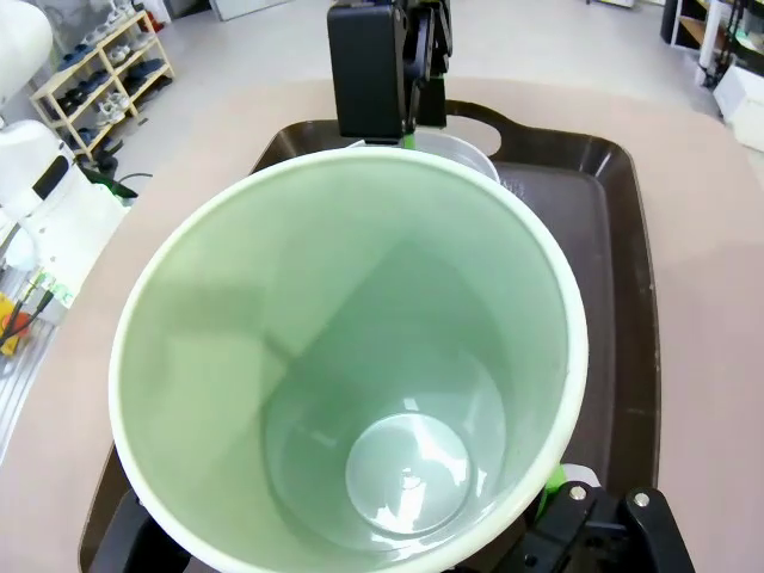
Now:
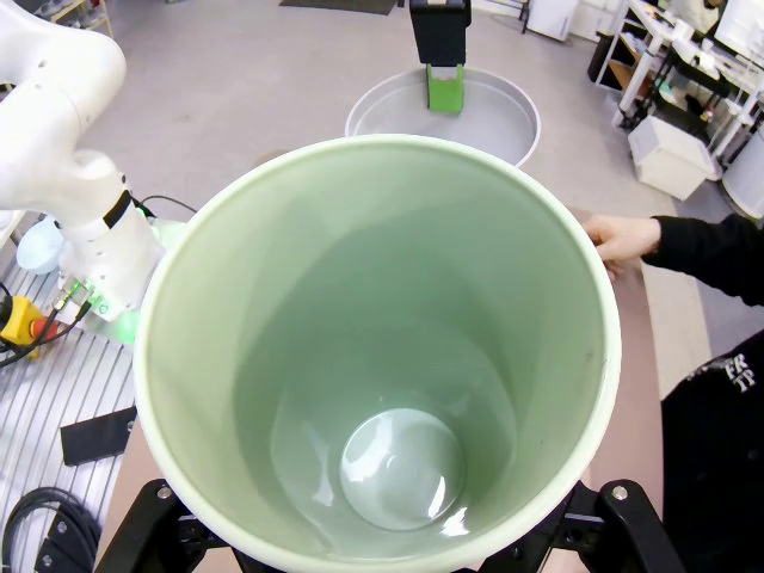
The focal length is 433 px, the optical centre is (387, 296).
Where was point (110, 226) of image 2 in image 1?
[43, 196]
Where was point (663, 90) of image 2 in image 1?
[739, 36]
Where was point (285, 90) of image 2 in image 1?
hidden
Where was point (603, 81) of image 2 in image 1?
[678, 41]
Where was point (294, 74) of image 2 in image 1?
hidden
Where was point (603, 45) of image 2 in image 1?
[670, 3]
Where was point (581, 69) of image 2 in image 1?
[654, 33]
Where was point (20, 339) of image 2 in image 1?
out of view
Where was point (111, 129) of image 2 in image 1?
[169, 144]
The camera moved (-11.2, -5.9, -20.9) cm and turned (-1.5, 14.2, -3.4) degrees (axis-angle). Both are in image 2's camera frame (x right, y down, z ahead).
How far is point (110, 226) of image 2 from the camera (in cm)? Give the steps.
Same point in image 1: (43, 196)
Lens distortion: too large to triangulate
Depth by eye ≈ 47.8 cm
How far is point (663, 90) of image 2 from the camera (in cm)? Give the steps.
Same point in image 1: (739, 36)
Lens distortion: too large to triangulate
Depth by eye ≈ 185.5 cm
